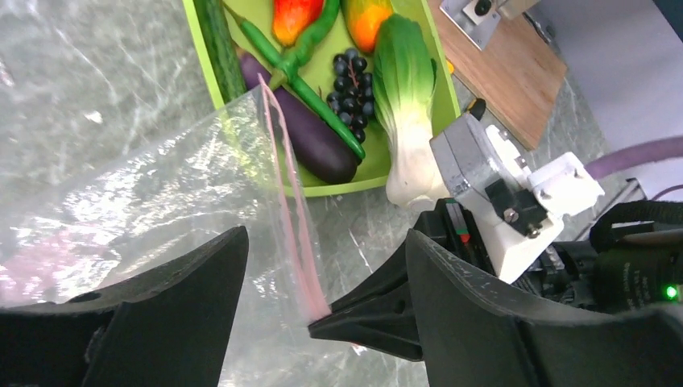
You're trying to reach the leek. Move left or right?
right
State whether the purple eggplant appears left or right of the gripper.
left
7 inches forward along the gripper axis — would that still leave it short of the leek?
yep
